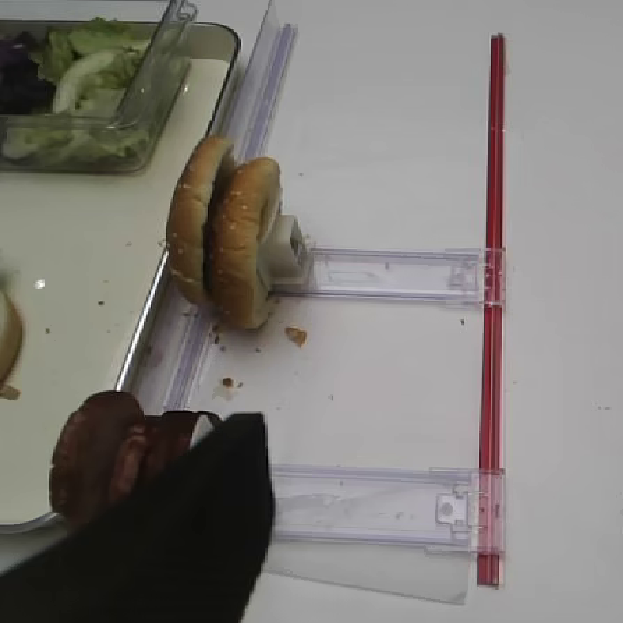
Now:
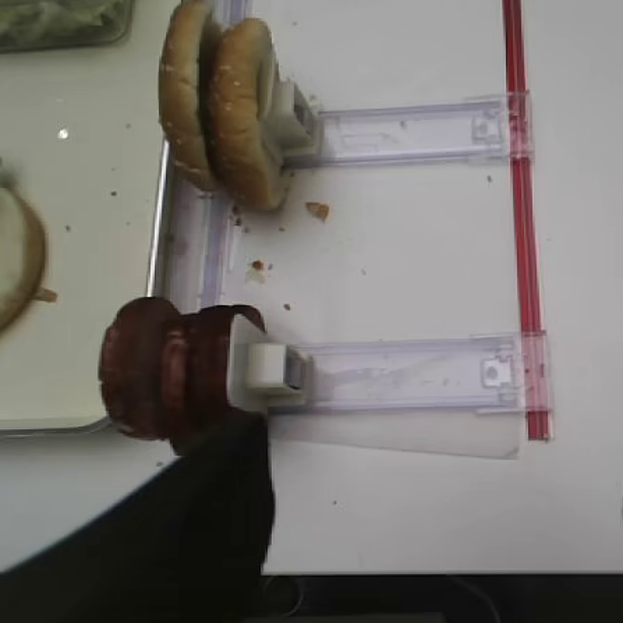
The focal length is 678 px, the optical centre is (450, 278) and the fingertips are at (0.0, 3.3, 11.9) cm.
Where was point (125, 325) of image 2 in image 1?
[91, 411]
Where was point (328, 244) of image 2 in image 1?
[300, 368]
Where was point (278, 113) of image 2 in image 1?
[275, 241]
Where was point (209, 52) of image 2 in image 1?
[223, 180]
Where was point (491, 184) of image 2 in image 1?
[463, 327]
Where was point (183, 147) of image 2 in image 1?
[183, 256]
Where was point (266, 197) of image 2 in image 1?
[250, 314]
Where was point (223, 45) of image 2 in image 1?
[237, 175]
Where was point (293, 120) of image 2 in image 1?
[288, 249]
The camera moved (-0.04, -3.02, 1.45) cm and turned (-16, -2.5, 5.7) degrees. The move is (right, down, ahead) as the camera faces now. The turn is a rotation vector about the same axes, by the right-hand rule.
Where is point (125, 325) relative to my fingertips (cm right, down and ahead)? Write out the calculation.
Same point in image 1: (91, 411)
Lens distortion: small
With the camera's turn undone = (91, 411) rotated by (16, 2.5, -5.7) degrees = (140, 251)
Shift in y = 251 - 325 = -74 px
Pixels from centre = 251 - 278 = -27 px
Depth = (focal length * move down - pixels from centre * move ahead) / shift = (678 * (-3.02) - (-27) * 1.45) / (-74) = (-2047.56 - (-39.15)) / (-74) = -2008.41 / (-74) = 27.1 cm
Right of the camera = (x - centre x) * depth / focal length = (125 - 450) * 27.1 / 678 = -13.0 cm
Down from the camera = (y - centre y) * depth / focal length = (325 - 278) * 27.1 / 678 = 1.9 cm
Offset = (right, down, depth) - fingertips = (-13.0, 1.9, 27.1) - (0.0, 3.3, 11.9) = (-13.0, -1.4, 15.2) cm
Between the fingers? no
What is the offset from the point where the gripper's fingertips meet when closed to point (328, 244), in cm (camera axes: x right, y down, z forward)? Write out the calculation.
Same point in image 1: (300, 368)
Lens distortion: small
With the camera's turn undone = (300, 368) rotated by (16, 2.5, -5.7) degrees = (331, 191)
Shift in y = 191 - 244 = -53 px
Pixels from centre = 191 - 278 = -87 px
Depth = (focal length * move down - pixels from centre * move ahead) / shift = (678 * (-3.02) - (-87) * 1.45) / (-53) = (-2047.56 - (-126.15)) / (-53) = -1921.41 / (-53) = 36.3 cm
Right of the camera = (x - centre x) * depth / focal length = (328 - 450) * 36.3 / 678 = -6.5 cm
Down from the camera = (y - centre y) * depth / focal length = (244 - 278) * 36.3 / 678 = -1.8 cm
Offset = (right, down, depth) - fingertips = (-6.5, -1.8, 36.3) - (0.0, 3.3, 11.9) = (-6.5, -5.1, 24.4) cm
Between the fingers? no
